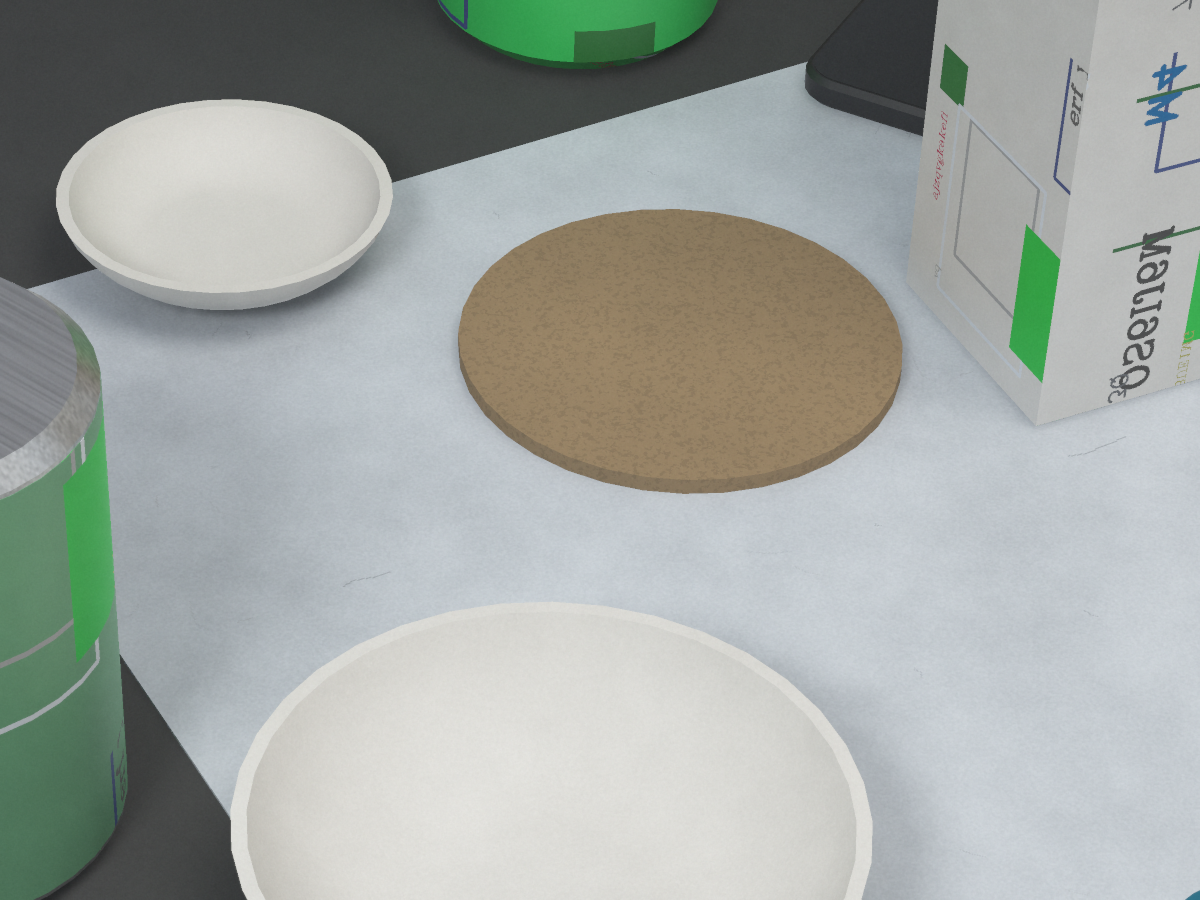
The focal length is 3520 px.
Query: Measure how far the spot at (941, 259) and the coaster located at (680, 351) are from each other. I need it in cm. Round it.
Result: 7 cm
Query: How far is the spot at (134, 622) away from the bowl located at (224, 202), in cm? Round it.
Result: 15 cm
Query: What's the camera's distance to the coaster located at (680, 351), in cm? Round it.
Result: 82 cm
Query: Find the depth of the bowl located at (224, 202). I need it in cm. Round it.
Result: 86 cm
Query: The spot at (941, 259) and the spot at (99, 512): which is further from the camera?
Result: the spot at (941, 259)
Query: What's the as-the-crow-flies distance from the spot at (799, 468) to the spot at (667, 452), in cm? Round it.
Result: 3 cm
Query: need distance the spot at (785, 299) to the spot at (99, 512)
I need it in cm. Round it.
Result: 24 cm
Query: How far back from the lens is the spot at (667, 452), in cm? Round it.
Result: 79 cm
